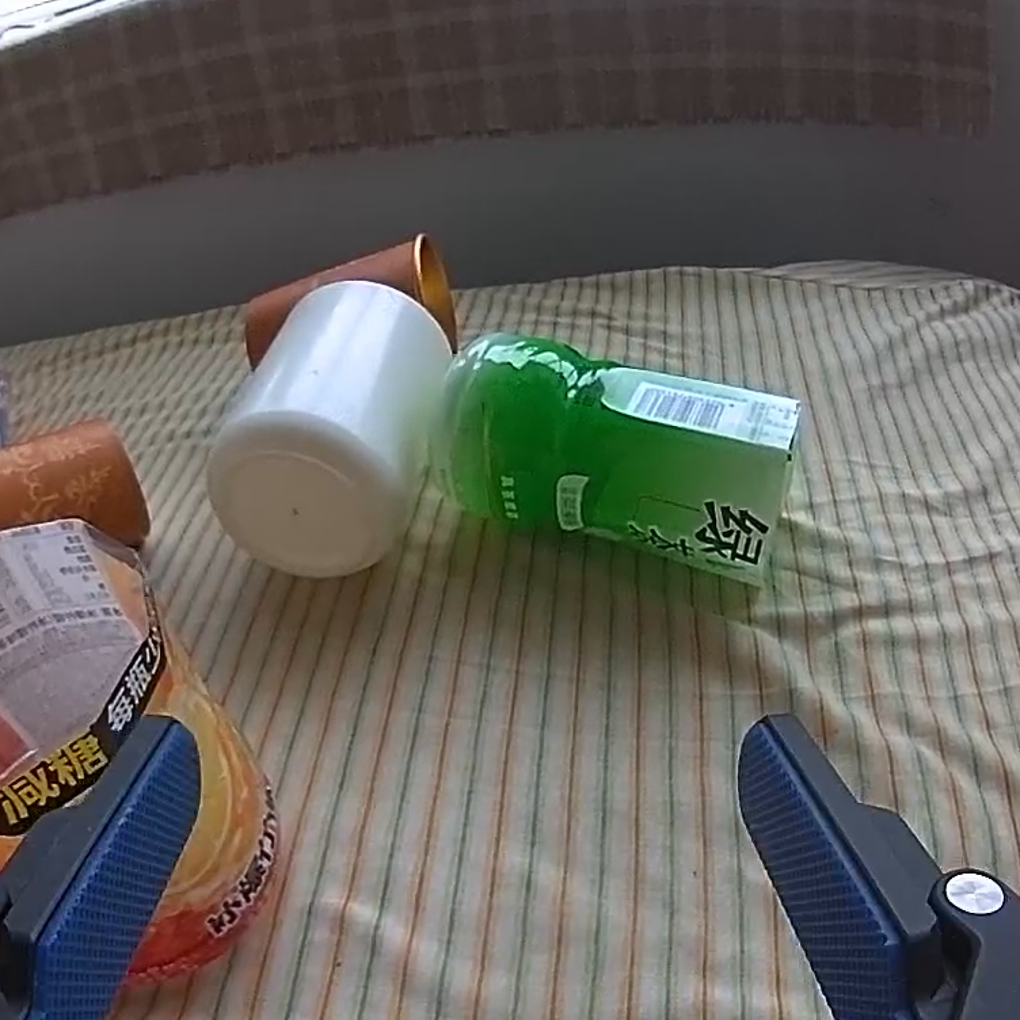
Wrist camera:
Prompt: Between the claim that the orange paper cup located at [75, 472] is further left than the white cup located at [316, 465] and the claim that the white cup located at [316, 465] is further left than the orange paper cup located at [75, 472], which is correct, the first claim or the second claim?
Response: the first claim

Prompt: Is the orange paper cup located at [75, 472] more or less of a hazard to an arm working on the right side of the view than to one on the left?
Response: less

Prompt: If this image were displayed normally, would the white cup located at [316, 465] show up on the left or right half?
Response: left

